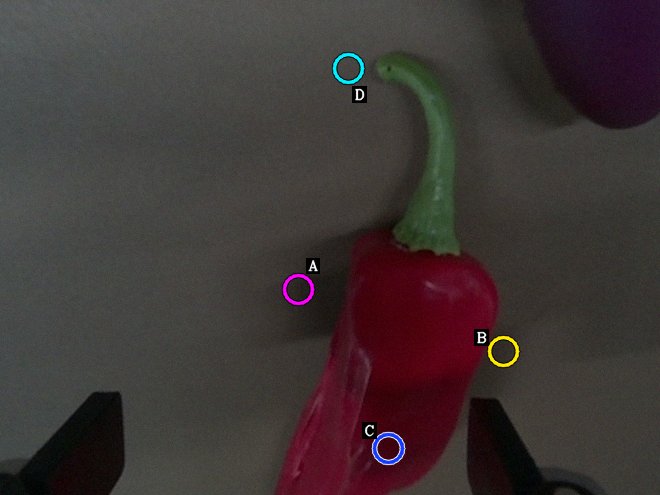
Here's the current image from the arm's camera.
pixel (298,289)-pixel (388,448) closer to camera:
Pixel (388,448).
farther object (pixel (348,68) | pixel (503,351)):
Pixel (503,351).
